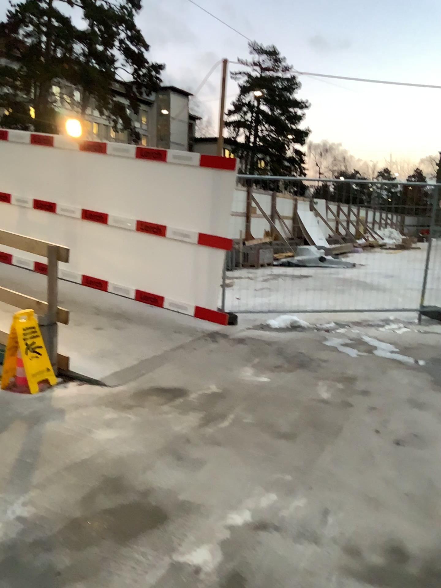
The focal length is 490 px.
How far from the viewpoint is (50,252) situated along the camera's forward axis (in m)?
4.04

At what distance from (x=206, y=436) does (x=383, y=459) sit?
3.74 ft

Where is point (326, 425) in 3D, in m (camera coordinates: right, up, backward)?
(0.77, -0.99, -3.53)

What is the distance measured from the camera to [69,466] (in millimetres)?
2779

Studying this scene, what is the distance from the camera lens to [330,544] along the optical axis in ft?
7.38

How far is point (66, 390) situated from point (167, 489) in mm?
1633

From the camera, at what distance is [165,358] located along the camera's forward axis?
4855mm

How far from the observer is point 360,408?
3.86m

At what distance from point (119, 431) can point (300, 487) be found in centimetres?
125

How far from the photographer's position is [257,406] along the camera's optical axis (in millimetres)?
3805

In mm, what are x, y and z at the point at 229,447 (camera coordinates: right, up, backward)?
(64, -1023, -3111)

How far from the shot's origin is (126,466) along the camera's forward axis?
2.81 m

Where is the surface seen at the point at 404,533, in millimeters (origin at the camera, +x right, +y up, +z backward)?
(901, -1196, -2379)

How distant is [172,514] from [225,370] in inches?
90.8

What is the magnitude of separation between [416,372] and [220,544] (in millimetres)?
3294

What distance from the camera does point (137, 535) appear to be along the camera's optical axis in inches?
87.7

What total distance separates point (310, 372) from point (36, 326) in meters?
2.58

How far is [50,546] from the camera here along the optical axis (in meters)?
2.12
